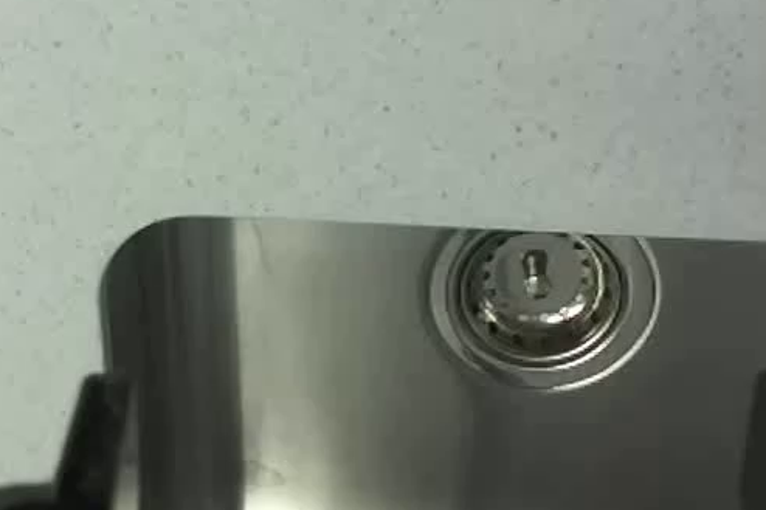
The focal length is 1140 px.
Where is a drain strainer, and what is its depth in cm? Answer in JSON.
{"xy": [546, 295], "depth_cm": 61.3}
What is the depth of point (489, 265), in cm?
61.3
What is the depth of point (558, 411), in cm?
63.2
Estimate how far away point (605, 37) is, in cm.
37.7
